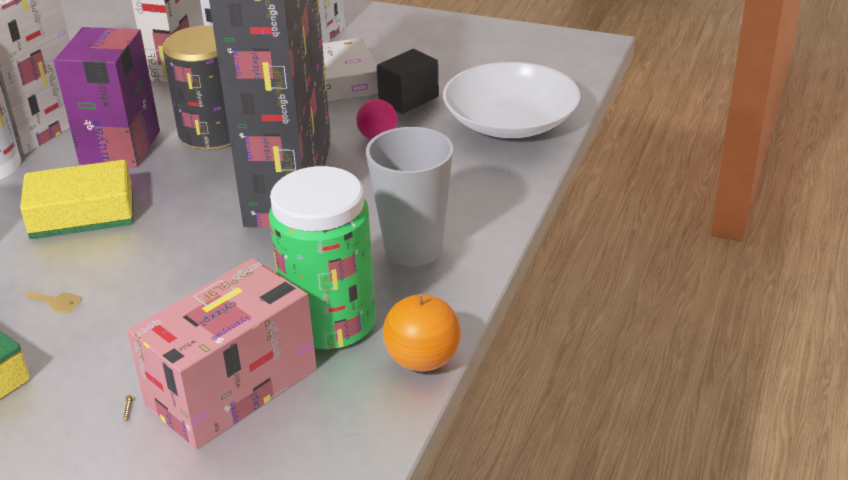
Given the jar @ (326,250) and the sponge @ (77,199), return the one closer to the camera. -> The jar
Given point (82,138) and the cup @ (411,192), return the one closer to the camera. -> The cup @ (411,192)
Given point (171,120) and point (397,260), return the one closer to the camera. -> Point (397,260)
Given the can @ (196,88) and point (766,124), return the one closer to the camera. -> The can @ (196,88)
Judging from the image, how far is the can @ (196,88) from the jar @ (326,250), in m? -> 0.355 m
